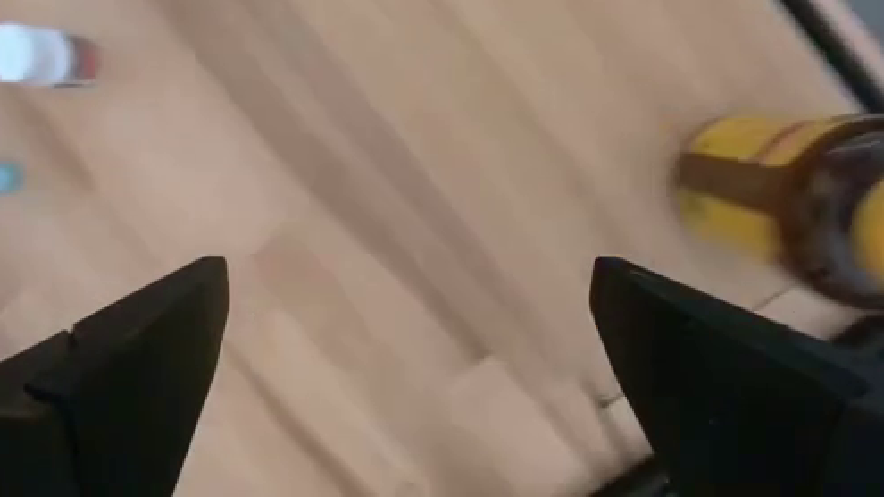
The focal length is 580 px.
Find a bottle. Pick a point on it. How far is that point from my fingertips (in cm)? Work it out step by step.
Where the fingertips would meet: at (415, 279), depth ≈ 10.9 cm
Bottle: at (813, 190), depth ≈ 20.4 cm
Ahead = object depth − fingertip depth = 20.4 − 10.9 = 9.5 cm
Right of the fingertips ≈ 15.1 cm
Down from the fingertips ≈ -1.5 cm
Total distance = √(ahead² + right² + down²) = √(9.5² + 15.1² + (-1.5)²) = 17.9 cm
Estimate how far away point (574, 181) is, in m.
0.319
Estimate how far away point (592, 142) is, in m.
0.314
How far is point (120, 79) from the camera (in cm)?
39.0
